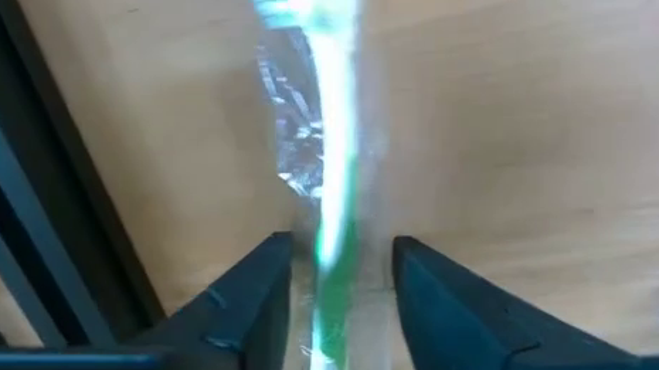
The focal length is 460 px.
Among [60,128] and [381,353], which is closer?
[60,128]

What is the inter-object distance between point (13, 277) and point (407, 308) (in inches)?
3.35

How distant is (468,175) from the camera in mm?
93

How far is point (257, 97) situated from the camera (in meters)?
0.082

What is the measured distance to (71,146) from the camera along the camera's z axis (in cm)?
8.8

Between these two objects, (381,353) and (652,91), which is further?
(381,353)

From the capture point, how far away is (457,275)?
8.3 cm

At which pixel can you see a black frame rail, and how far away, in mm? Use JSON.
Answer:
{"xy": [2, 136], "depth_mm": 78}

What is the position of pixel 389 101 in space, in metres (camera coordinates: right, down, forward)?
(0.011, -0.015, 0.084)

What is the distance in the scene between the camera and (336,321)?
10.4 centimetres

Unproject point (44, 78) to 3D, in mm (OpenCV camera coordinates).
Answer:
(-53, -20, 82)

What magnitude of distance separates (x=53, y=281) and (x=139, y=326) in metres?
0.022

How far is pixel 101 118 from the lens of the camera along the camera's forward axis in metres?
0.086

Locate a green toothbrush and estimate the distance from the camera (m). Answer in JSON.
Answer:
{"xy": [335, 206], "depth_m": 0.092}

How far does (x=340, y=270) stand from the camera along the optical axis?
3.90 inches

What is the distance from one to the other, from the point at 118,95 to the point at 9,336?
0.074m

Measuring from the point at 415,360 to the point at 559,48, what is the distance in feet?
0.210

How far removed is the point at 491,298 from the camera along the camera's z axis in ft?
0.243
